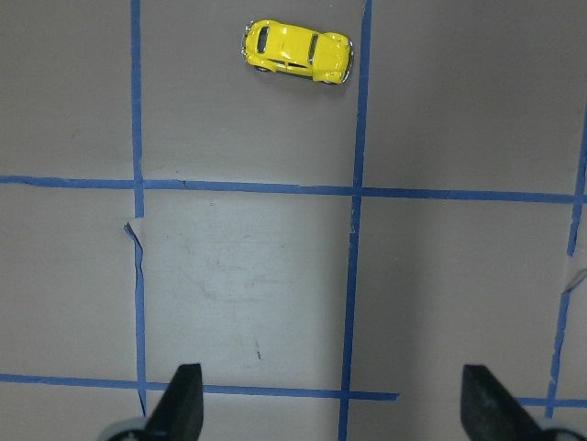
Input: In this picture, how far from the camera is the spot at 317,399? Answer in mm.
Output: 508
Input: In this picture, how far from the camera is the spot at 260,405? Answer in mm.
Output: 511
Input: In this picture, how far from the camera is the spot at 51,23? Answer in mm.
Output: 451
